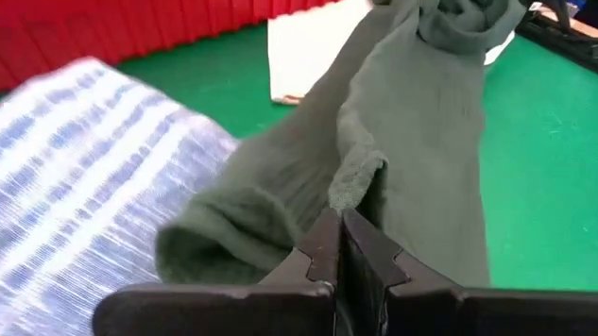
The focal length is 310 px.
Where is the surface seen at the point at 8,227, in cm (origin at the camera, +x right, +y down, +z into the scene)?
(-12.4, 2.6, 13.0)

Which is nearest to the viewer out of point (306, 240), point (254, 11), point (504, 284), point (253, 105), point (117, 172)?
point (306, 240)

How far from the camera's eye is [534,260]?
25.4 centimetres

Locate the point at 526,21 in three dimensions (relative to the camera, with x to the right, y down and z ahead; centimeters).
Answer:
(38.5, -24.8, 51.0)

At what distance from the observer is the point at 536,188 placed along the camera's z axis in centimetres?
30.4

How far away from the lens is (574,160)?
0.335 metres

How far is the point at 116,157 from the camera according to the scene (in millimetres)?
158

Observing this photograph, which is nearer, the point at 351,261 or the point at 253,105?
the point at 351,261

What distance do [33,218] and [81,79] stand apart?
8.1 centimetres

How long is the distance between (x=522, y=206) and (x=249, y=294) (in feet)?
1.104

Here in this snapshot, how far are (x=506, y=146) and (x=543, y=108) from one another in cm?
11.3

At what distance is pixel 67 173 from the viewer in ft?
0.482

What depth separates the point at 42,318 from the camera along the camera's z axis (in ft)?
0.382

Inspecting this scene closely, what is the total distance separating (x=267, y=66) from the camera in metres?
0.389

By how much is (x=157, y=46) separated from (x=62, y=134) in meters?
0.262

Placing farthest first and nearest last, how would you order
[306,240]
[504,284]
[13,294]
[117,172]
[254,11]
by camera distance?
[254,11] > [504,284] > [117,172] > [13,294] > [306,240]

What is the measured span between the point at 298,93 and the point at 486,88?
259 millimetres

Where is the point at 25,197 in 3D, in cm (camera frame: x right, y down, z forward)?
(-12.3, 1.3, 13.7)

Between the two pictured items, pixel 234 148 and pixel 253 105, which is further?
pixel 253 105

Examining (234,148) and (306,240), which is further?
(234,148)

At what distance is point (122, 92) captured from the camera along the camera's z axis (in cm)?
17.9

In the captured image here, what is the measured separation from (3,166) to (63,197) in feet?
0.094

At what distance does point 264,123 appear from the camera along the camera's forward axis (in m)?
0.326
